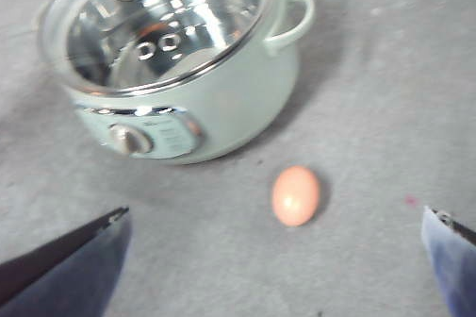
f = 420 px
To separate the egg at pixel [295, 193] from the lid by inserting the gripper between them, on which side of the egg at pixel [295, 193] does it enter in the image, right or left?
a) right
b) left
b

Which sideways nudge to the egg at pixel [295, 193] is the risky one with the lid nearby, left or right from the camera's view?
a) left
b) right
a

Would the lid have a smaller row number than the egg at pixel [295, 193] in an image array where row 0 is the top?
a) no
b) yes
b

